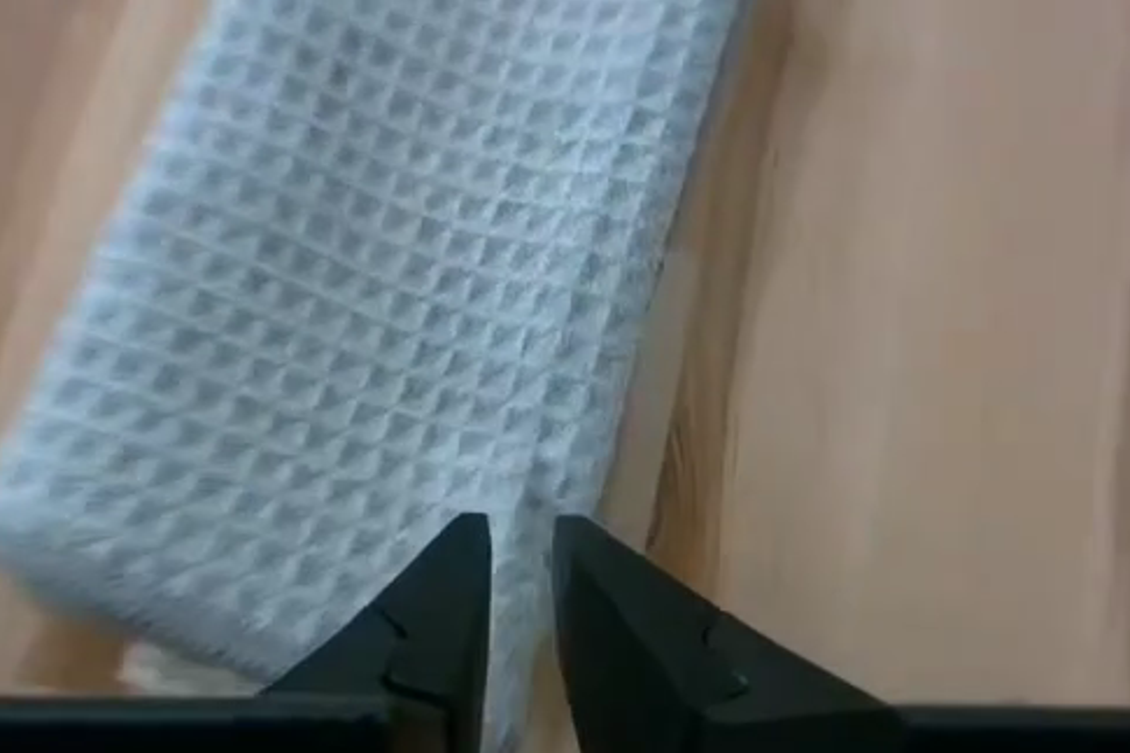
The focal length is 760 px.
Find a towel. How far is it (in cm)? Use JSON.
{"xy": [336, 369], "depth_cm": 13.6}
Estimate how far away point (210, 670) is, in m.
0.129
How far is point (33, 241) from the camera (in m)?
0.150
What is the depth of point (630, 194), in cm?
14.2
